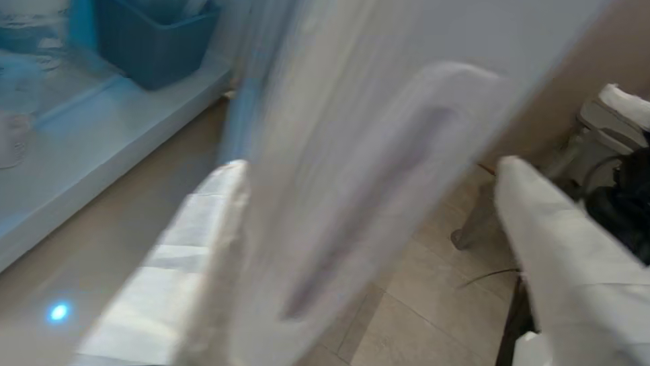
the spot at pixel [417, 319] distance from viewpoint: 1.55m
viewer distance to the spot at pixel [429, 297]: 1.64m
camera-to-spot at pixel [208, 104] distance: 0.49m
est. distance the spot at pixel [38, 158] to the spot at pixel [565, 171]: 1.52m
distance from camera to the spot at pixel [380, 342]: 1.43m
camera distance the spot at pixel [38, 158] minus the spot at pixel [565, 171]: -1.12m
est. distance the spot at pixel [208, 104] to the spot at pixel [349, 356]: 1.09m
